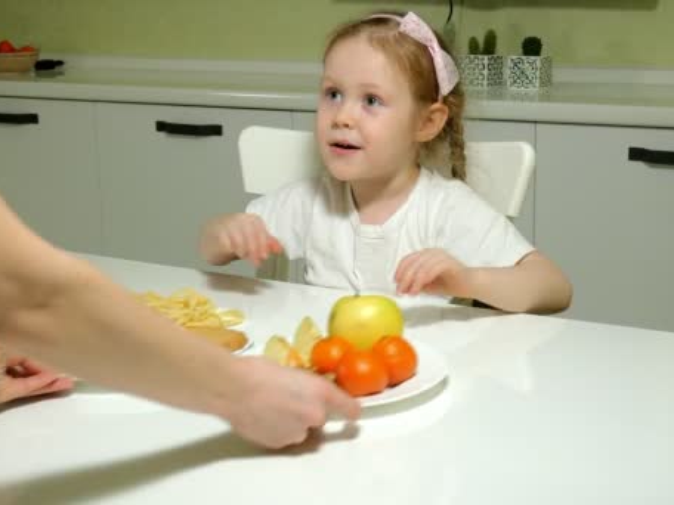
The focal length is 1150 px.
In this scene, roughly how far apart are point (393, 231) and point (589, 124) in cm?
98

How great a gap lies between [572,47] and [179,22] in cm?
132

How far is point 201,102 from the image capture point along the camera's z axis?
3.14m

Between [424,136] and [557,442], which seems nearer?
[557,442]

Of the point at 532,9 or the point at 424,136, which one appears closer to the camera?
the point at 424,136

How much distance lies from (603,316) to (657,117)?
51 centimetres

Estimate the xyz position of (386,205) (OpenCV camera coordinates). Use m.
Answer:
(0.08, -0.08, 1.90)

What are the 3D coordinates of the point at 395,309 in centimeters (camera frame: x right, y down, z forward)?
(7, 7, 135)

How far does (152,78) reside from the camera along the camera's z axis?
345cm

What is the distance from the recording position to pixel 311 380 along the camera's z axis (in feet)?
3.45

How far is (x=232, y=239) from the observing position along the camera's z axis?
1.72m

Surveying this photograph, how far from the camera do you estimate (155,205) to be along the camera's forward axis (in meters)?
3.33

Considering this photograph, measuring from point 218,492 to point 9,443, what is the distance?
25 cm

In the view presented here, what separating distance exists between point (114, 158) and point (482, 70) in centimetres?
110

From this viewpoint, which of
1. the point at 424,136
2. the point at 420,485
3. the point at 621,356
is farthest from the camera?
the point at 424,136

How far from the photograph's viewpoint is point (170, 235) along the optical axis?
3321 mm

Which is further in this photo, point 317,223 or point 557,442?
point 317,223

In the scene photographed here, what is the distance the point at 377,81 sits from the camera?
1.81 meters

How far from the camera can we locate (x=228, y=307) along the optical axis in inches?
61.7

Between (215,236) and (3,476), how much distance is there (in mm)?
775

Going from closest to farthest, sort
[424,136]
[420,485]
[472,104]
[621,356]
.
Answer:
[420,485] → [621,356] → [424,136] → [472,104]

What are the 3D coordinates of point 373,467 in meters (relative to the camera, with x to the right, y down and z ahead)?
(0.03, 0.20, 1.05)

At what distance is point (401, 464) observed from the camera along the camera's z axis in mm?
1051
